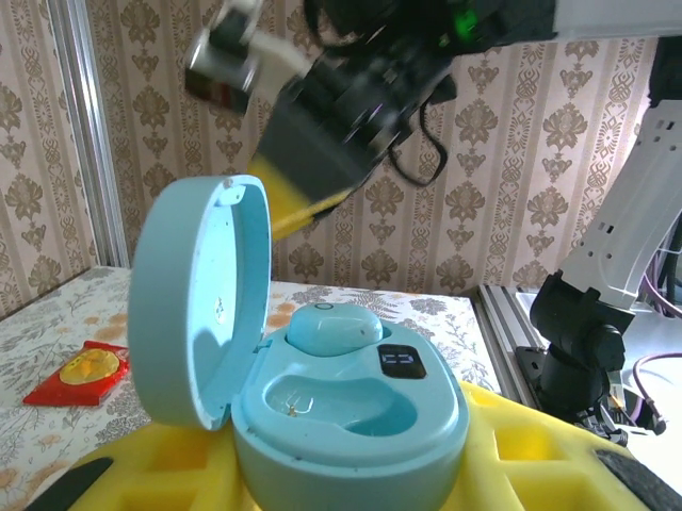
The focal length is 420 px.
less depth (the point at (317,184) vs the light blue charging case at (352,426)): the light blue charging case at (352,426)
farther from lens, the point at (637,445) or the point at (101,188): the point at (101,188)
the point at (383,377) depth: 84 millimeters
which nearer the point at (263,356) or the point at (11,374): the point at (263,356)
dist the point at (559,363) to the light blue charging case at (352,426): 451 millimeters
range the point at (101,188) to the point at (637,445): 895 millimeters
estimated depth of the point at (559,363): 451 millimeters
